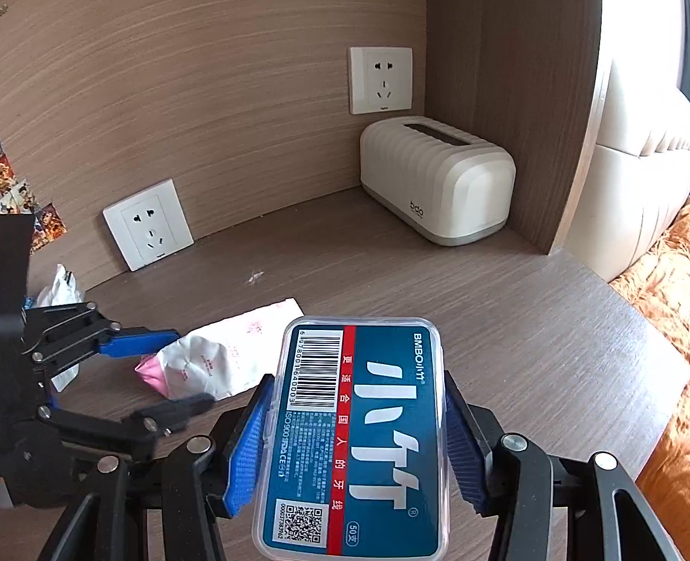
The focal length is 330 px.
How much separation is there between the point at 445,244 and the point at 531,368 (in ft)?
0.488

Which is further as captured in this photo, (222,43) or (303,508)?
(222,43)

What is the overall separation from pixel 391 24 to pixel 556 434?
1.432 ft

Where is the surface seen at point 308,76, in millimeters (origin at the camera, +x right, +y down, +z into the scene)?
(-41, -222, 305)

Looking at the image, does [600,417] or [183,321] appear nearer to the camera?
[600,417]

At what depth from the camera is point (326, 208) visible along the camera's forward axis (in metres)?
0.386

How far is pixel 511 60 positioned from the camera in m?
0.242

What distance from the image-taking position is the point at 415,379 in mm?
96

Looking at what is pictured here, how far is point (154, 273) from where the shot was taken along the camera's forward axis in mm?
321

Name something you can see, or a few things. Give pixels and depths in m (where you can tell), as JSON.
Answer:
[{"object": "cream tissue box", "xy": [435, 181], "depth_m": 0.278}, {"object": "small white bag", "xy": [57, 287]}, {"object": "blue label", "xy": [358, 436], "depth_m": 0.085}, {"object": "wrapper", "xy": [219, 356], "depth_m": 0.193}]

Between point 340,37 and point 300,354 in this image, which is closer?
point 300,354

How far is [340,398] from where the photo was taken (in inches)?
3.68

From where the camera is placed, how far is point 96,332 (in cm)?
16.1

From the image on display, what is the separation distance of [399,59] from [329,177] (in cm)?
17.7

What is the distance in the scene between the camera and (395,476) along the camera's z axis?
7.7 cm

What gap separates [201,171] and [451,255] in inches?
10.83

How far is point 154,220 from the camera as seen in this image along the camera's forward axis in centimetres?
30.8

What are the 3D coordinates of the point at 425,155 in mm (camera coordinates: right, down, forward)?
(74, -117, 284)
